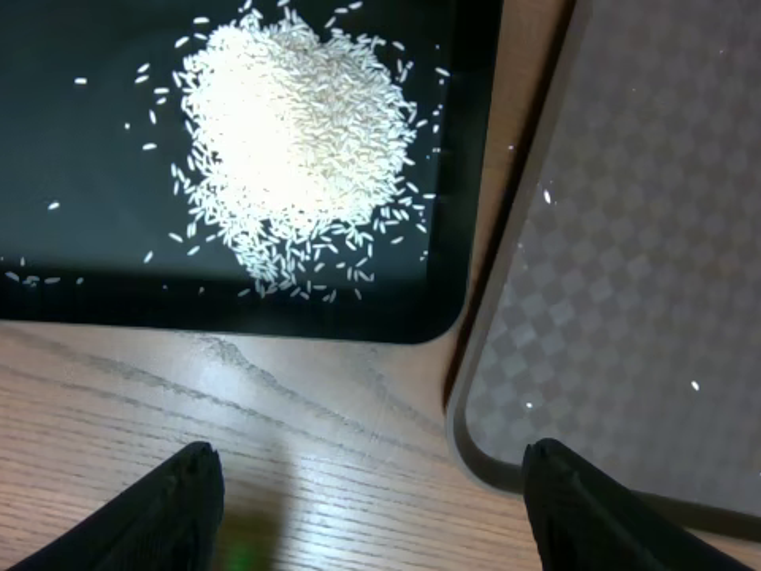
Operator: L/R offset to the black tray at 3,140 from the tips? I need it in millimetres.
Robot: left: 169 millimetres
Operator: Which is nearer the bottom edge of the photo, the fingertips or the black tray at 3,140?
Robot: the fingertips
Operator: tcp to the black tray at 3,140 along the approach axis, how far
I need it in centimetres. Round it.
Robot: 17 centimetres
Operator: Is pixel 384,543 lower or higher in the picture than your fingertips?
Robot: lower
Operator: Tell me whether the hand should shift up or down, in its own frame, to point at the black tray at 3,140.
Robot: up
